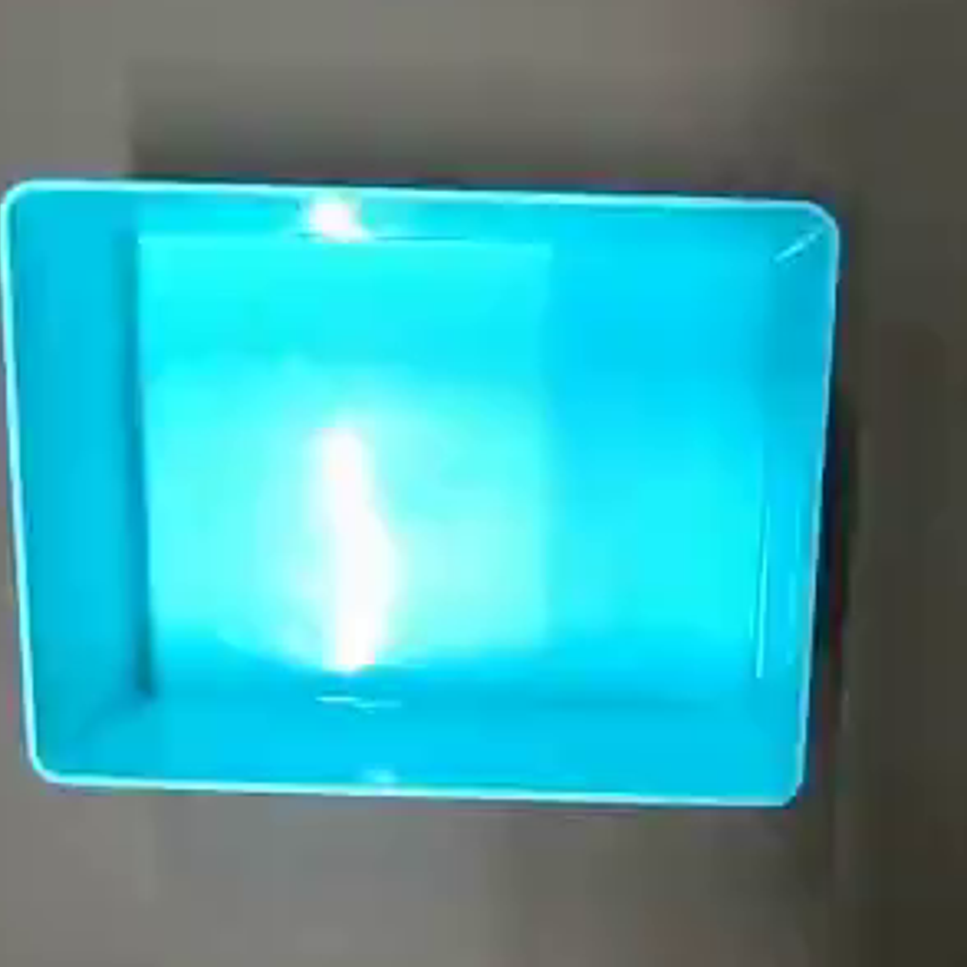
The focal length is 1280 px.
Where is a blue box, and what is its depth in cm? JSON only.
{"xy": [422, 488], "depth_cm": 60.5}
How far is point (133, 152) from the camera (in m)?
0.577
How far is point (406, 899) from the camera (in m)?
0.645
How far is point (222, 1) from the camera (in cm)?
56.5
